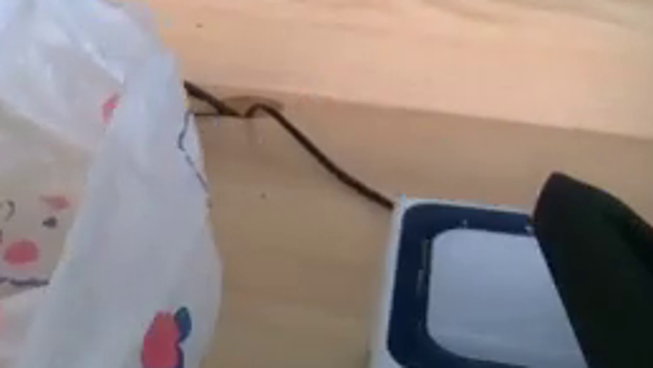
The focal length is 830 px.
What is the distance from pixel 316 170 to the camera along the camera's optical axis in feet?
1.67

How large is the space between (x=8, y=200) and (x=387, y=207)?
8.18 inches

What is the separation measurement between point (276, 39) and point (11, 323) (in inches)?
13.70

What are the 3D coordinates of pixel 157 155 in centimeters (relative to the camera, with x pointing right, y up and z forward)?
(-5.8, 1.0, 27.7)

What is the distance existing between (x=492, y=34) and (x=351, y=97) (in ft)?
0.34

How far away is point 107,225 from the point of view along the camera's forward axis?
250 mm

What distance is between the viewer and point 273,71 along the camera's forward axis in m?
0.62

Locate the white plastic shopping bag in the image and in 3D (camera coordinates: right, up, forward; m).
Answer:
(64, 114), at (-0.119, 0.032, 0.364)

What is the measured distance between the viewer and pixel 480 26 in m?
0.59

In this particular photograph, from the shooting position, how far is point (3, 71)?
1.174ft

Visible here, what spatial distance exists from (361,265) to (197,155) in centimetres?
14.1

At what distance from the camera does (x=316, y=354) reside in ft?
1.12

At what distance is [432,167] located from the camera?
1.740 ft

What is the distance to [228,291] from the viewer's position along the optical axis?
37.8cm

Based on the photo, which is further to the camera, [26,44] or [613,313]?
[26,44]

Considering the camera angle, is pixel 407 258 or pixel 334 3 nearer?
pixel 407 258

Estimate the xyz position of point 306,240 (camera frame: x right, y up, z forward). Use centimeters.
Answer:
(-1.2, -3.0, 43.1)
